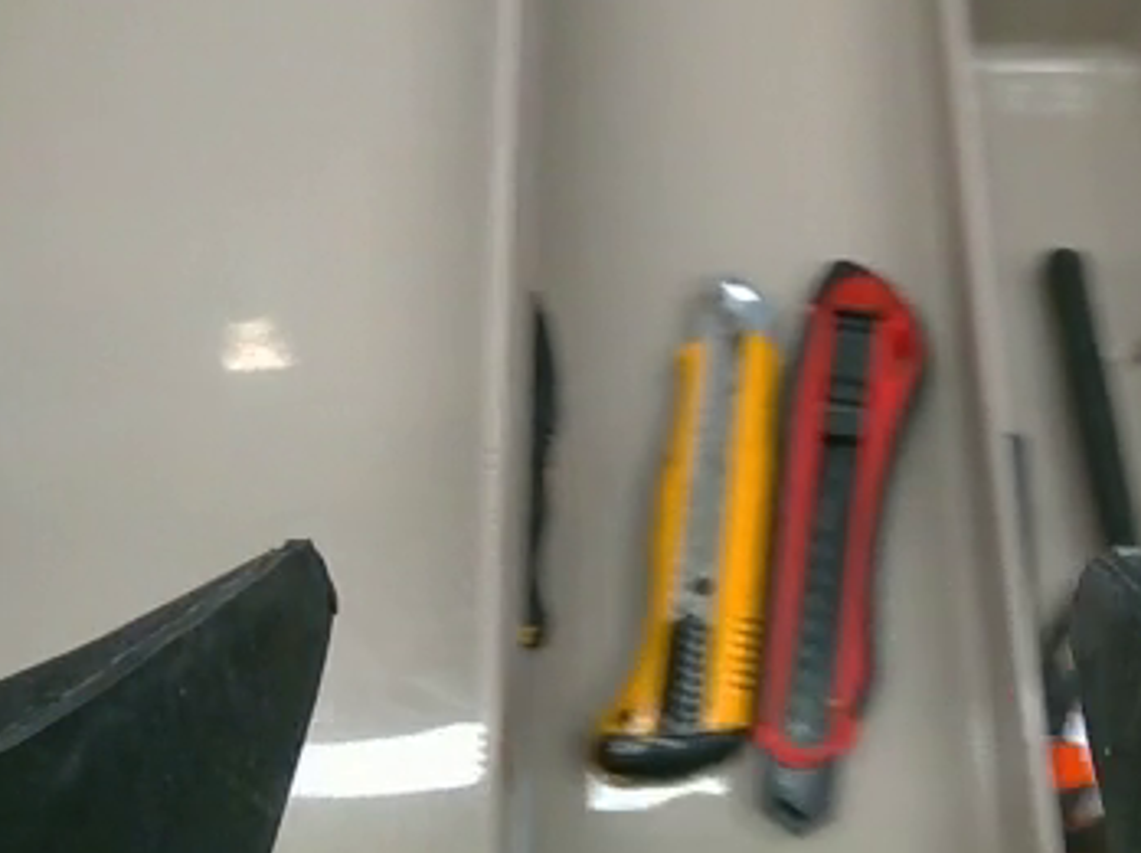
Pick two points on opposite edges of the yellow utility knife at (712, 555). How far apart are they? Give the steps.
Physical span ≈ 13.5 cm
Edge pixels: (664, 779), (766, 306)
Span in pixels = √((766 − 664)² + (779 − 306)²) = 484 px
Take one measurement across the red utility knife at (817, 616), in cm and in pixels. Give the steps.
Physical span ≈ 15.6 cm
Edge pixels: (784, 823), (873, 272)
Span in pixels = √((873 − 784)² + (823 − 272)²) = 558 px
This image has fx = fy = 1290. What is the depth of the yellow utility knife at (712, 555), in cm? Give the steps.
Distance = focal length × physical span ÷ span in pixels = 1290 × 13.5 ÷ 484 = 36.0 cm
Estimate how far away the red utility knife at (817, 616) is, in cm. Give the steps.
Distance = focal length × physical span ÷ span in pixels = 1290 × 15.6 ÷ 558 = 36.1 cm
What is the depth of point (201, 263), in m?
0.311
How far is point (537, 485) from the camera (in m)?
0.347
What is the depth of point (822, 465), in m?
0.357
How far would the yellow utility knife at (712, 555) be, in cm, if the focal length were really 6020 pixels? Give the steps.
Distance = focal length × physical span ÷ span in pixels = 6020 × 13.5 ÷ 484 = 167.9 cm
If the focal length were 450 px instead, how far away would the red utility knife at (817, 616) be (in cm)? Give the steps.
Distance = focal length × physical span ÷ span in pixels = 450 × 15.6 ÷ 558 = 12.6 cm
